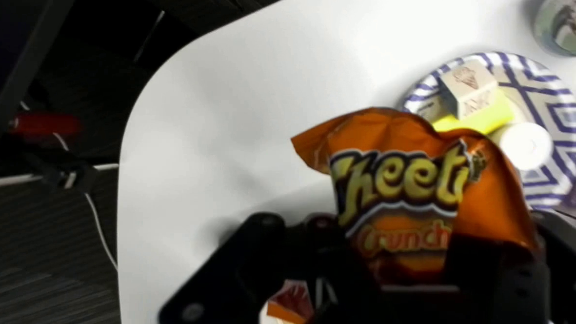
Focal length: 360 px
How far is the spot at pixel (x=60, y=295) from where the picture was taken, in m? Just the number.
1.120
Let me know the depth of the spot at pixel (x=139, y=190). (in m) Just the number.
0.360
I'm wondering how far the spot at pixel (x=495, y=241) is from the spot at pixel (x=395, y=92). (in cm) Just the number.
23.9
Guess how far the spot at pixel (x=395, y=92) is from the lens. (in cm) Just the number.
33.1
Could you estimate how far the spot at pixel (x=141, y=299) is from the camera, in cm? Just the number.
37.3
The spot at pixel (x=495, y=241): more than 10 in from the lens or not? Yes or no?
No.
